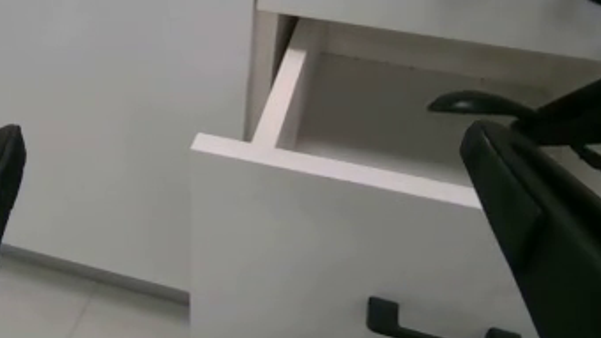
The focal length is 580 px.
How far is the spot at column 159, row 107 to the spot at column 55, row 255? [inches]
=> approximately 12.6 inches
How far is the spot at column 432, row 147 to the spot at column 365, row 114? [inches]
=> approximately 3.3 inches
How far is the spot at column 193, row 23 to the spot at column 179, row 192? [inches]
=> approximately 8.4 inches
Does the spot at column 365, row 114 fall at a range of less than 10 inches from the camera?
=> no
What's the camera's distance to the spot at column 55, row 255? [inches]
=> approximately 29.9 inches
closer one? the spot at column 159, row 107 / the spot at column 402, row 204
=> the spot at column 402, row 204
